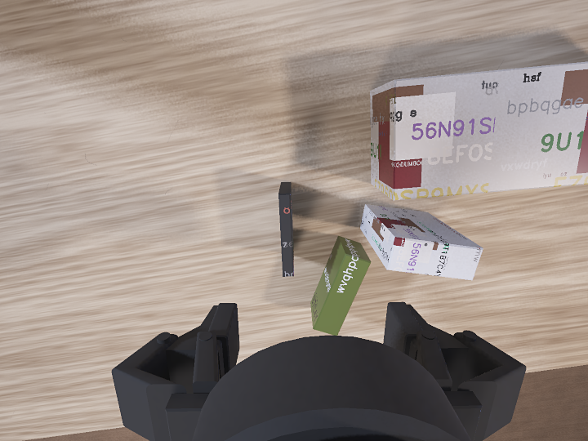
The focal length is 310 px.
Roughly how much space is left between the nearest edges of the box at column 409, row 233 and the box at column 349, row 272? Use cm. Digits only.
1.1

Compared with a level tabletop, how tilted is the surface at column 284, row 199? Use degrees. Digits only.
1

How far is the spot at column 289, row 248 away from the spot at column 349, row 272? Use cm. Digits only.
4.3

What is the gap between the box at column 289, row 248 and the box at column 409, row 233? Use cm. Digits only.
5.0

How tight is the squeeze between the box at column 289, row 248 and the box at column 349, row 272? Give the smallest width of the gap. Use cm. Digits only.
2.7

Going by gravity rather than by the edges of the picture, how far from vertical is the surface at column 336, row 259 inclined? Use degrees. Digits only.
0

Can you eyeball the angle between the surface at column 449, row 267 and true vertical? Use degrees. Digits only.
90

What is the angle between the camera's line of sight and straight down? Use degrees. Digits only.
17

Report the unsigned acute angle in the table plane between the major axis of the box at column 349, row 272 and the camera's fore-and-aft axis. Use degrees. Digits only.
19

